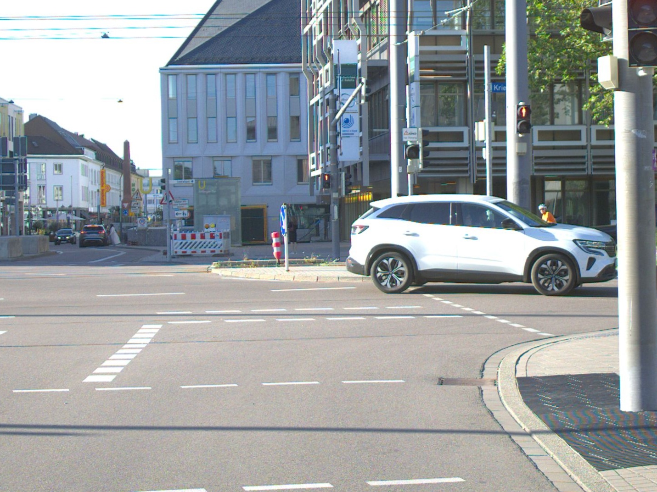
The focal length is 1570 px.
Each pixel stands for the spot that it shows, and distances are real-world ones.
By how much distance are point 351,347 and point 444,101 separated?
56110 millimetres

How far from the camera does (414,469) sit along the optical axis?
918 centimetres

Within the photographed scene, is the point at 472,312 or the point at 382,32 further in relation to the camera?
the point at 382,32

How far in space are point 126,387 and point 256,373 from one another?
4.89 ft

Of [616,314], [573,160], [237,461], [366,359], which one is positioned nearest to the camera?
[237,461]

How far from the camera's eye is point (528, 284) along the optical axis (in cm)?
2527

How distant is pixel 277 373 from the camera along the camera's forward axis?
14.4 m

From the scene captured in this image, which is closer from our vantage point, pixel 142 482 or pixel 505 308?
pixel 142 482

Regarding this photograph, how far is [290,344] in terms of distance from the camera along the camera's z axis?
17.5 m

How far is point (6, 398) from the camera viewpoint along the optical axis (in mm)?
12547

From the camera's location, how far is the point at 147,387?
43.7 feet

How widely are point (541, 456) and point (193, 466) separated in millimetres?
2136

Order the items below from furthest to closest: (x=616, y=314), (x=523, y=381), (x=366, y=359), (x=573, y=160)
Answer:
1. (x=573, y=160)
2. (x=616, y=314)
3. (x=366, y=359)
4. (x=523, y=381)

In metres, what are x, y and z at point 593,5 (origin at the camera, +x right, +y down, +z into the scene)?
(9.77, -8.83, 57.90)

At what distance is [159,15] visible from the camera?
34046 mm

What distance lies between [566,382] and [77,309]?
1124cm

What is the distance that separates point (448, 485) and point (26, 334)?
37.4ft

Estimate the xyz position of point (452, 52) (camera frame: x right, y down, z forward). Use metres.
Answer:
(5.21, -8.13, 66.43)

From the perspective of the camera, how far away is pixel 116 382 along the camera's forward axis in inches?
535

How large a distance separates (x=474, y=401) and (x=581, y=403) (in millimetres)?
826

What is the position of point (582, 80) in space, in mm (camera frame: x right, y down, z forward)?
(9626, -6246, 59574)

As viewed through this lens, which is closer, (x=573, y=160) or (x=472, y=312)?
(x=472, y=312)

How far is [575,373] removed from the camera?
14.2 meters
